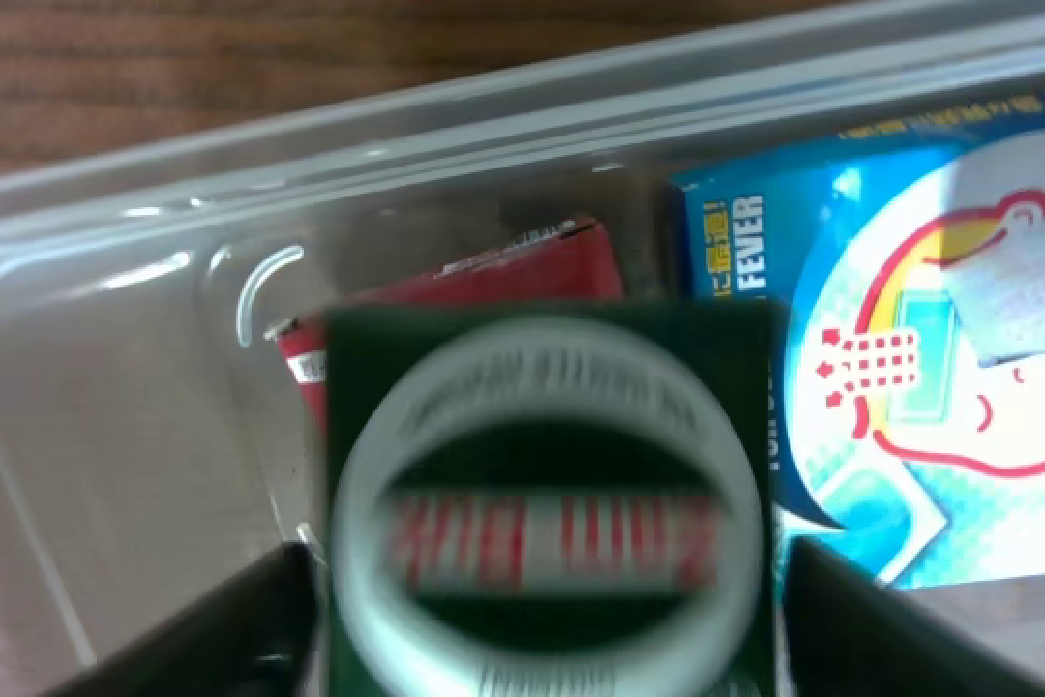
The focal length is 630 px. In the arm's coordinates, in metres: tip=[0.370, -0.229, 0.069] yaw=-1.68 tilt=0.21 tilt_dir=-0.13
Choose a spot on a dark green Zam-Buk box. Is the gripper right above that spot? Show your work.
Dark green Zam-Buk box: at (550, 504)
Spot straight below the gripper: (530, 572)
Gap right in the image ≈ 0.002 m
Gap up in the image ≈ 0.016 m
Image right, in the arm's axes = (cos(yaw), sin(yaw)) = (cos(-1.68), sin(-1.68)) = (-0.109, -0.994)
Image up, in the arm's axes = (-sin(yaw), cos(yaw)) = (0.994, -0.109)
Move = gap right × image right + gap up × image up = 0.002 × (-0.109, -0.994) + 0.016 × (0.994, -0.109) = (0.016, -0.004) m
Goal = tip + move = (0.370, -0.229) + (0.016, -0.004) = (0.386, -0.233) m
Length of the move = √(0.016² + (-0.004)²) = 0.016 m
Lined up (within 0.02 m)? 0.016 < 0.02, so yes
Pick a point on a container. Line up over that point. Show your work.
Container: at (115, 475)
Spot straight below the gripper: (530, 572)
Gap right in the image ≈ -0.119 m
Gap up in the image ≈ -0.024 m (as if seen from straight overhead; perspective puts the point's pixel above the landing spot)
Image right, in the arm's axes = (cos(yaw), sin(yaw)) = (cos(-1.68), sin(-1.68)) = (-0.109, -0.994)
Image up, in the arm's axes = (-sin(yaw), cos(yaw)) = (0.994, -0.109)
Move = gap right × image right + gap up × image up = -0.119 × (-0.109, -0.994) + (-0.024) × (0.994, -0.109) = (-0.011, 0.121) m
Goal = tip + move = (0.370, -0.229) + (-0.011, 0.121) = (0.359, -0.108) m
Length of the move = √((-0.011)² + 0.121²) = 0.121 m
Lined up to begin with (within 0.02 m)? 0.121 ≥ 0.02, so no
